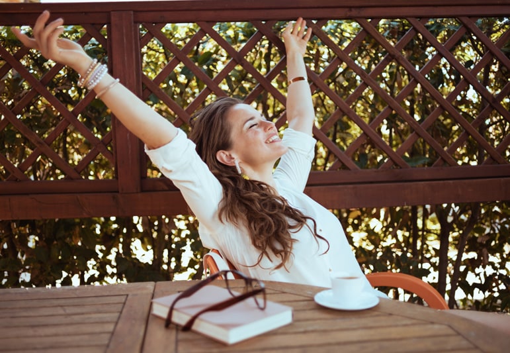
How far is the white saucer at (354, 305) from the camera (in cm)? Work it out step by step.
Endpoints: (313, 298), (379, 302)
Real size ≈ 13.3 cm
Size in the image = √((379 - 313)² + (302 - 298)²) = 66 px
Focal length ≈ 540 px
Depth = focal length · real size / size in the image = 540 · 13.3 / 66 = 108.8 cm
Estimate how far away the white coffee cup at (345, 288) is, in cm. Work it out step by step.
Endpoints: (331, 288), (363, 288)
Real size ≈ 6.5 cm
Size in the image = 363 - 331 = 32 px
Depth = focal length · real size / size in the image = 540 · 6.5 / 32 = 109.7 cm
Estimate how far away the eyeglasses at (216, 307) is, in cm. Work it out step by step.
Endpoints: (165, 317), (265, 289)
Real size ≈ 19.3 cm
Size in the image = √((265 - 165)² + (317 - 289)²) = 104 px
Depth = focal length · real size / size in the image = 540 · 19.3 / 104 = 100.2 cm
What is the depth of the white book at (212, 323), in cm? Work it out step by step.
Endpoints: (160, 297), (276, 329)
Real size ≈ 21.7 cm
Size in the image = √((276 - 160)² + (329 - 297)²) = 120 px
Depth = focal length · real size / size in the image = 540 · 21.7 / 120 = 97.7 cm
